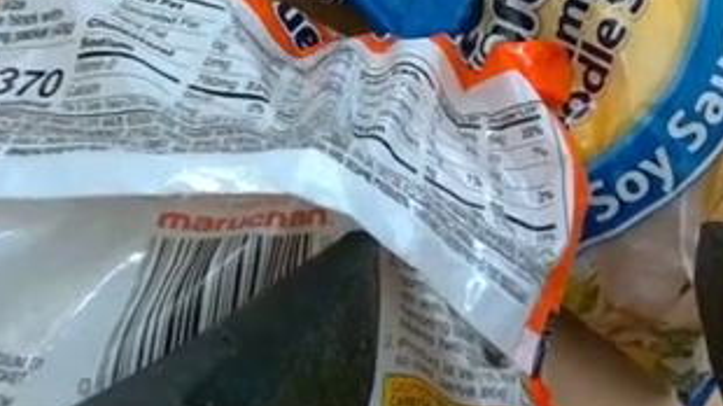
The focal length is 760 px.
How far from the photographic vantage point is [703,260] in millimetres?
101

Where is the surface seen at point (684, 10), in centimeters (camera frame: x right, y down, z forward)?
(6.6, -3.9, 14.6)

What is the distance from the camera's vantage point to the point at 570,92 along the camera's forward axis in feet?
0.501

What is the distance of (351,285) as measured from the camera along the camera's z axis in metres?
0.089

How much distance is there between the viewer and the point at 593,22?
0.495 ft

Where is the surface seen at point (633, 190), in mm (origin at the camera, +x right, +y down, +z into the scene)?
(58, -3, 155)

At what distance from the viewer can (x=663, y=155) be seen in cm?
15.1

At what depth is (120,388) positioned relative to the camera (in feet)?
0.223

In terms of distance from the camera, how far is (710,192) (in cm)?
15.4

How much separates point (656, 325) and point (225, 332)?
0.419 ft

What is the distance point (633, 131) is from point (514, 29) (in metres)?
0.035

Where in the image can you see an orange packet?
(190, 169)

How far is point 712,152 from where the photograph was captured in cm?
15.0
